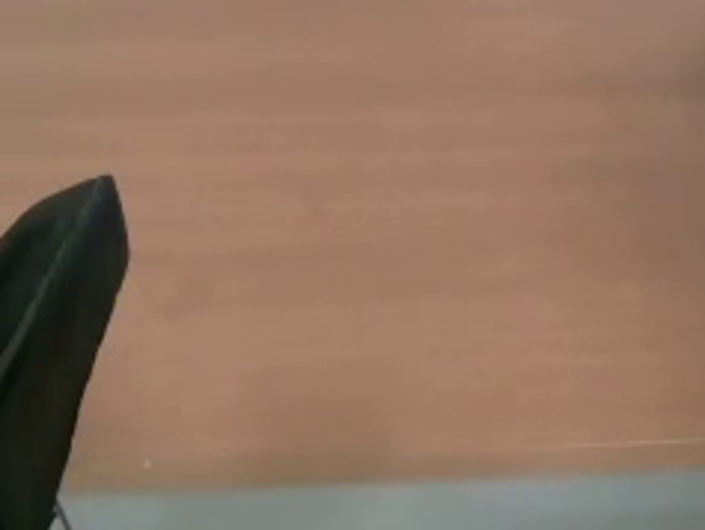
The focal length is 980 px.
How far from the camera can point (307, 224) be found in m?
0.467

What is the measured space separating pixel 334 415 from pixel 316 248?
100mm

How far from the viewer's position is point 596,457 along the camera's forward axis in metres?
0.359

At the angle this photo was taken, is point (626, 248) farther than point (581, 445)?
Yes

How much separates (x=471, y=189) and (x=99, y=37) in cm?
27.9

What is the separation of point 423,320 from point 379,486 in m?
0.083

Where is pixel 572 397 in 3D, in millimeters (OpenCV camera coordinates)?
(89, 52, 378)

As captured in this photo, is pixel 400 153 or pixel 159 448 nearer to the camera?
pixel 159 448

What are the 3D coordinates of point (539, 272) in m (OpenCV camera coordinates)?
(0.087, 0.003, 0.432)

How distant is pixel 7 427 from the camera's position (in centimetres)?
9.0

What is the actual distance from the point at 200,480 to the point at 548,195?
22.1 centimetres

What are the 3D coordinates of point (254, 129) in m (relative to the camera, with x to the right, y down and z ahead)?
(-0.051, -0.075, 0.530)

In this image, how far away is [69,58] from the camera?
598 mm

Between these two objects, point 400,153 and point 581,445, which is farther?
point 400,153

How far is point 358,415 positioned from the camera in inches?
14.93

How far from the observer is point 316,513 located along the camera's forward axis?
0.392 metres

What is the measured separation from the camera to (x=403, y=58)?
57.8 centimetres

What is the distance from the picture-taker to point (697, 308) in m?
0.409

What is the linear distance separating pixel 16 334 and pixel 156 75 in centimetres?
50.4

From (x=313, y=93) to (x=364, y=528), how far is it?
0.258 meters

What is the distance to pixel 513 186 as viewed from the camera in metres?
0.479
